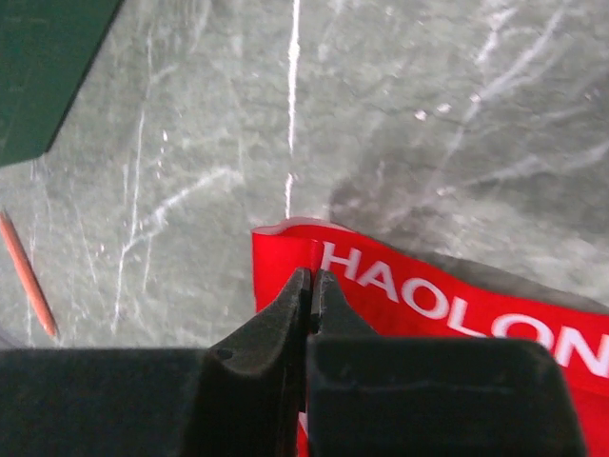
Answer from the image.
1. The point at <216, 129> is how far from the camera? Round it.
Roughly 25 cm.
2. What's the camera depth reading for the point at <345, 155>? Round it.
I'd say 21 cm.
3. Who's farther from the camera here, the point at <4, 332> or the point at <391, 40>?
That would be the point at <4, 332>.
